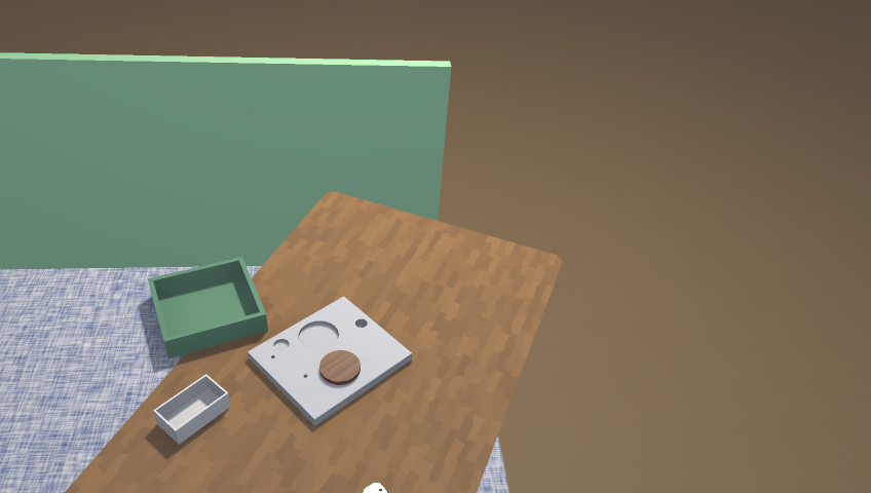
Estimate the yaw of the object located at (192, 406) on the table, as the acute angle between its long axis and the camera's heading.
36 degrees
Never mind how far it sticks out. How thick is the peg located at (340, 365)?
46 mm
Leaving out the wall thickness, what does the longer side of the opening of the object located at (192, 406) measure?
63 mm
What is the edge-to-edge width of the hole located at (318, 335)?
48 mm
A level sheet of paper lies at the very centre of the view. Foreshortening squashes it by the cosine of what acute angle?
50 degrees
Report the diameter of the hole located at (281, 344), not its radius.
18 mm
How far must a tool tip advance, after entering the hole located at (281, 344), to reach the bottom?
4 mm
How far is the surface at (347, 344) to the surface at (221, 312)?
168 mm
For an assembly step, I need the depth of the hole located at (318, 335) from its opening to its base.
6 mm
